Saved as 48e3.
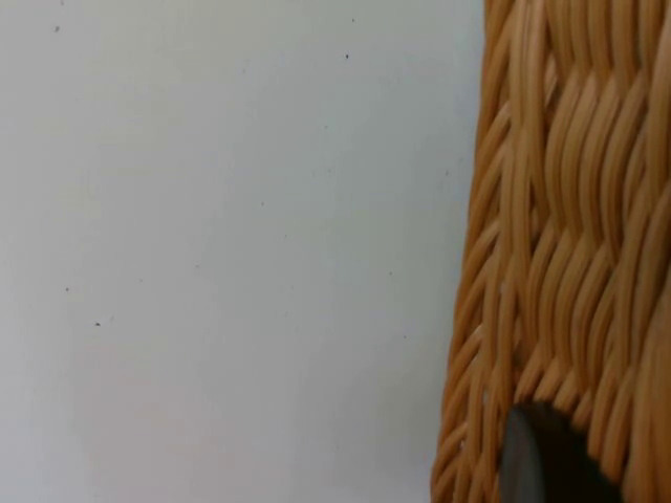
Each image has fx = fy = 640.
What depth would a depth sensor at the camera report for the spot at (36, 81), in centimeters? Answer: About 18.7 centimetres.
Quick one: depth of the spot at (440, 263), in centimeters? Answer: About 26.9 centimetres.
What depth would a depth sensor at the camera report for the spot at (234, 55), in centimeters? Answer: About 21.2 centimetres.
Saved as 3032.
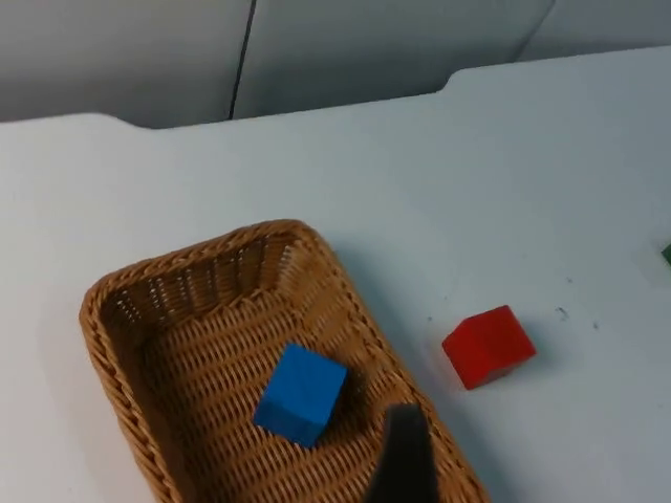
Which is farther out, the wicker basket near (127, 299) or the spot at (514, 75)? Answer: The spot at (514, 75).
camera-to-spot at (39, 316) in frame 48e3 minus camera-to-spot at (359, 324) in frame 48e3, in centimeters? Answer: About -5.7 centimetres.
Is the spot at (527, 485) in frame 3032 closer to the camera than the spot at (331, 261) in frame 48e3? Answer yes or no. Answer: No.
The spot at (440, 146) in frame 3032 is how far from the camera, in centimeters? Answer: About 72.4 centimetres.
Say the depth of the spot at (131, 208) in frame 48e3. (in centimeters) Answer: About 20.6 centimetres.
